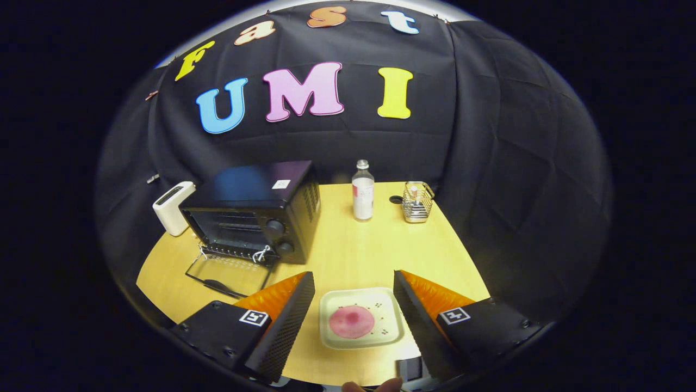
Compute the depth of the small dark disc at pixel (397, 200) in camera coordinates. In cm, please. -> 60.9 cm
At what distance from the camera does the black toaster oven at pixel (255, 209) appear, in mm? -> 287 mm
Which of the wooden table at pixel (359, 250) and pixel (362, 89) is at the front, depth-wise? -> the wooden table at pixel (359, 250)
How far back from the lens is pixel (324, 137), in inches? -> 30.0 in
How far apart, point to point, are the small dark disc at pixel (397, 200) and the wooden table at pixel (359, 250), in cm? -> 27.3 cm
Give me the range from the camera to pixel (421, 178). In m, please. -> 0.940 m
